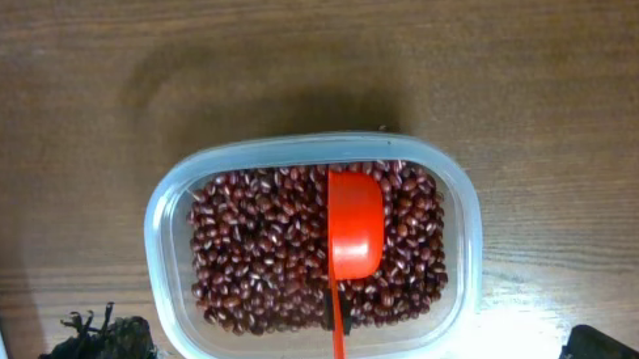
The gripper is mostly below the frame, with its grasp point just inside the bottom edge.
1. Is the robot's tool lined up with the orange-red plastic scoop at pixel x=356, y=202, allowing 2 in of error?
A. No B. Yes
B. Yes
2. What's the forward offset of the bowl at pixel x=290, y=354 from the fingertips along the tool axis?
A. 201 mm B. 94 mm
B. 94 mm
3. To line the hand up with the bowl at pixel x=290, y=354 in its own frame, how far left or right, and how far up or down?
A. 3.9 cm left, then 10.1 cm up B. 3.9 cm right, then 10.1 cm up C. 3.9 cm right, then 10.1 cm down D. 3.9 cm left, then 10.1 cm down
D. 3.9 cm left, then 10.1 cm down
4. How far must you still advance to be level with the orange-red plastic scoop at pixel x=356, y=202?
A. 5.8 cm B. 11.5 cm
B. 11.5 cm
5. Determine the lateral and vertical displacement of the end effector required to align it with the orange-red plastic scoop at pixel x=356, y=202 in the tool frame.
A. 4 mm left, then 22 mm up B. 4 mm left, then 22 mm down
B. 4 mm left, then 22 mm down
